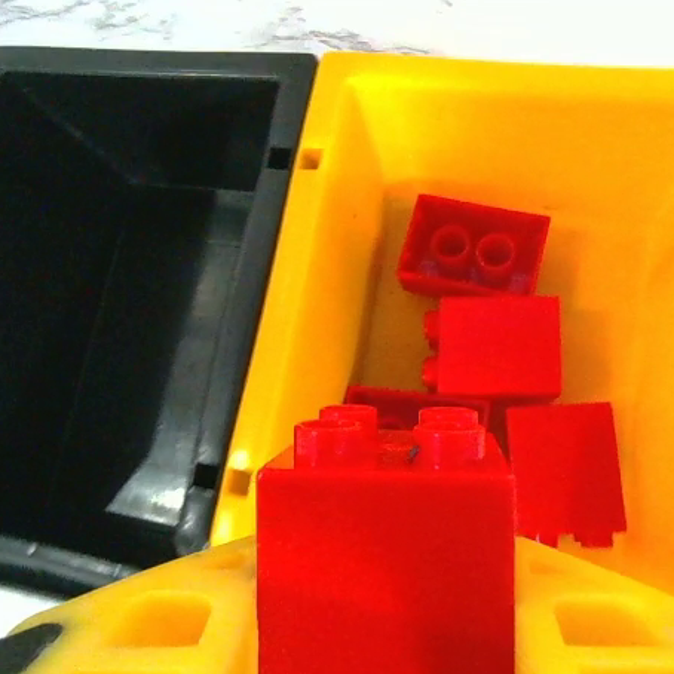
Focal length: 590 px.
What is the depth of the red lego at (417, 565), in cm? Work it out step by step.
Physical span ≈ 2.9 cm
Opposite edges: (257, 565), (512, 565)
Apparent span = 512 − 257 = 255 px
Depth = focal length × physical span / apparent span = 590 × 2.9 / 255 = 6.7 cm
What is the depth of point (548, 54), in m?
0.24
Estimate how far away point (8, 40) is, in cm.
30.3
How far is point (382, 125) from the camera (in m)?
0.18
